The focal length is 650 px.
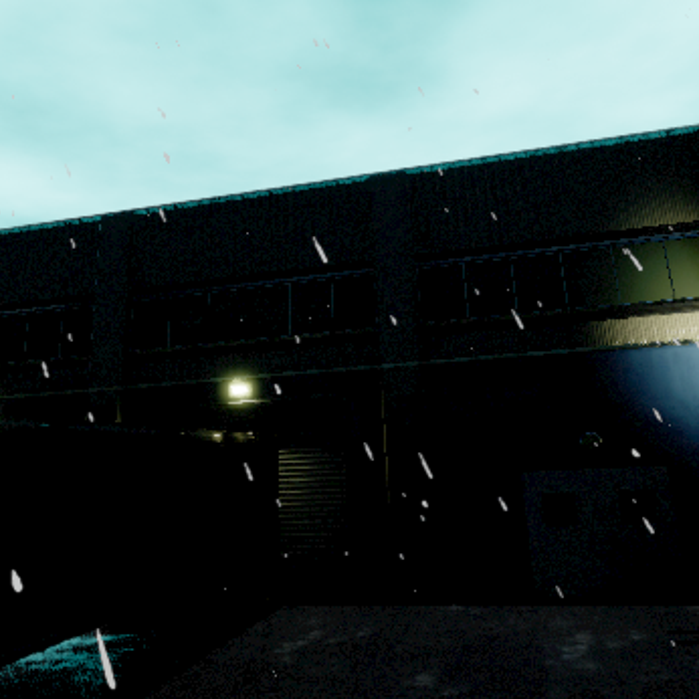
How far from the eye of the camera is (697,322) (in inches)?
562

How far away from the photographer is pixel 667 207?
48.3ft

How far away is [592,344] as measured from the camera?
48.4 feet

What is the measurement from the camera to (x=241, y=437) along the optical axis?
13811 mm

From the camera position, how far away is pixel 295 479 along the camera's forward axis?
1636 centimetres

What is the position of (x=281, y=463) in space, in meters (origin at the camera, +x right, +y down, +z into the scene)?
(-1.67, 2.67, 16.50)

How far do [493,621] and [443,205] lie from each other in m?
9.27

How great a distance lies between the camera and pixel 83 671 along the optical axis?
440 inches

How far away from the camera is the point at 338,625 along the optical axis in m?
13.4

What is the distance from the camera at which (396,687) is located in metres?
9.65

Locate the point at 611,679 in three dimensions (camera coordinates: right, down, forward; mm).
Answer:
(3556, 4379, 9522)

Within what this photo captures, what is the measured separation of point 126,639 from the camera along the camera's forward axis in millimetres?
13111

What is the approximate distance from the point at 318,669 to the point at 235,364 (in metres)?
8.08

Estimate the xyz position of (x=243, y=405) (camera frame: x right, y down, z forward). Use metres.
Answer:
(-2.74, 1.30, 17.07)

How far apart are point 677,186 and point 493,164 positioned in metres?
4.29

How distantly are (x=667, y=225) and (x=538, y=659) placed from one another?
9698 millimetres
